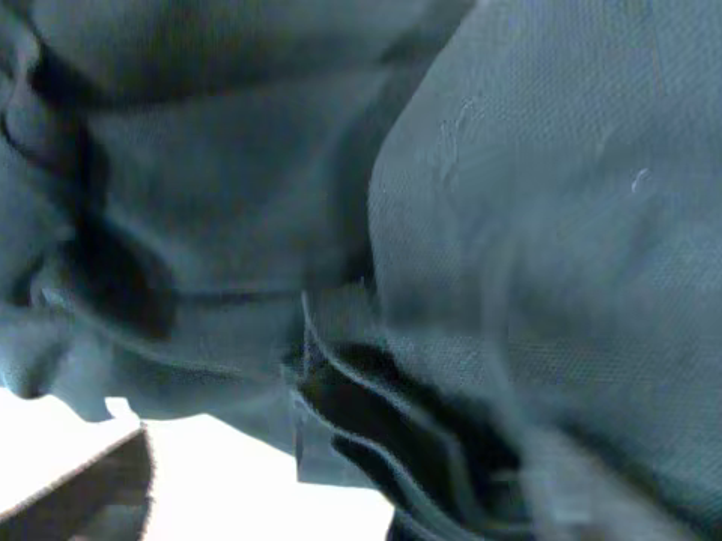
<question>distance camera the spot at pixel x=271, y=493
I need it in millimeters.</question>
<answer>208</answer>
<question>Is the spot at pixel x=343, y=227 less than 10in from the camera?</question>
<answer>yes</answer>
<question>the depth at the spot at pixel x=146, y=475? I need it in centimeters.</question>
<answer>8.1</answer>
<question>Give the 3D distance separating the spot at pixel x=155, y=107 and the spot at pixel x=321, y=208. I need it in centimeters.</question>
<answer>5.2</answer>
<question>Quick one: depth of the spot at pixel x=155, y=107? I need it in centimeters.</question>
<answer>13.0</answer>
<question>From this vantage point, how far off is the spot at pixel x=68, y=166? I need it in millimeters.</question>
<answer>130</answer>
